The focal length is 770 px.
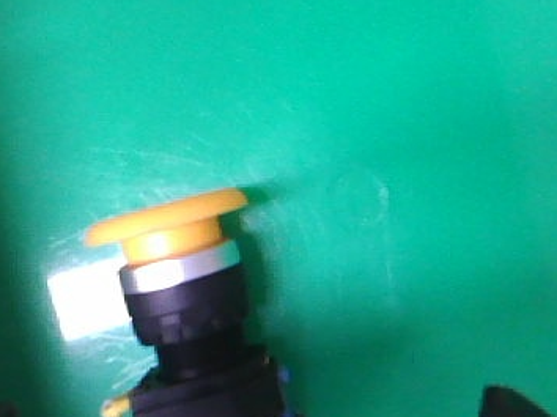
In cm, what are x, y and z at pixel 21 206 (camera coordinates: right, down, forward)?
(-6.9, 0.0, 20.4)

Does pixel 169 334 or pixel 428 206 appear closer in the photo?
pixel 169 334

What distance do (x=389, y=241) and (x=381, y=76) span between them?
43 millimetres

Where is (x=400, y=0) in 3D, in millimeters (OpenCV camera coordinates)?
(32, -54, 207)

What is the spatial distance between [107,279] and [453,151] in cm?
9.6

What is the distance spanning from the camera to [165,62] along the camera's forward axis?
20.7 cm

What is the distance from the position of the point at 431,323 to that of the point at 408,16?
80 mm

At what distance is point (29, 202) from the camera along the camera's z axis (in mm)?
205

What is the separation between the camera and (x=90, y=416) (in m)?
0.20

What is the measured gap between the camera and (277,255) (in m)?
0.20

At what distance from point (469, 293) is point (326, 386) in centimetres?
4.4

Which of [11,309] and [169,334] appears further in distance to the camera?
[11,309]

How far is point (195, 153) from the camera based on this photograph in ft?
0.67

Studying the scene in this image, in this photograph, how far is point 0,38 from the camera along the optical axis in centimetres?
20.8

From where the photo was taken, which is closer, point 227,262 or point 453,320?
point 227,262

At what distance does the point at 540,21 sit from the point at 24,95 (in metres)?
0.14

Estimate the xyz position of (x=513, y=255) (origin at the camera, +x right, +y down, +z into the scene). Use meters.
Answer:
(0.060, 0.012, 0.202)

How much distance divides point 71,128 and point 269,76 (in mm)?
55

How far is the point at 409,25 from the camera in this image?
206 millimetres

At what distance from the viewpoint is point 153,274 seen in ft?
0.56

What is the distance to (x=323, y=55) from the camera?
206mm
